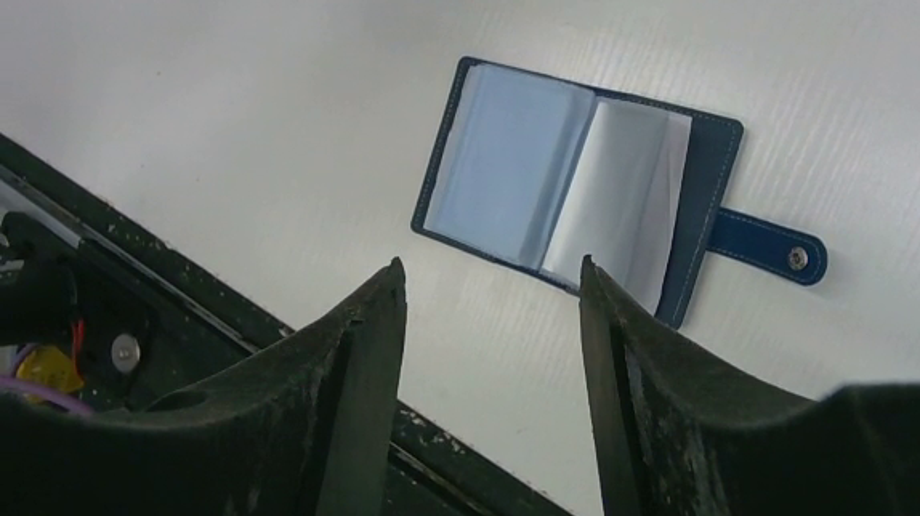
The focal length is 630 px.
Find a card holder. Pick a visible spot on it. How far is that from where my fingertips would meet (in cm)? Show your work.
Where the fingertips would meet: at (491, 282), depth: about 14.9 cm
Card holder: at (550, 170), depth: about 32.4 cm
Forward = object depth - fingertip depth = 32.4 - 14.9 = 17.5 cm
Right of the fingertips: about 2.3 cm
Down from the fingertips: about -3.4 cm
Straight-line distance = sqrt(forward^2 + right^2 + down^2) = sqrt(17.5^2 + 2.3^2 + (-3.4)^2) = 18.0 cm
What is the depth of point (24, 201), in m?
0.52
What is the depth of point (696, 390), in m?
0.08
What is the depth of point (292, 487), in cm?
7.4
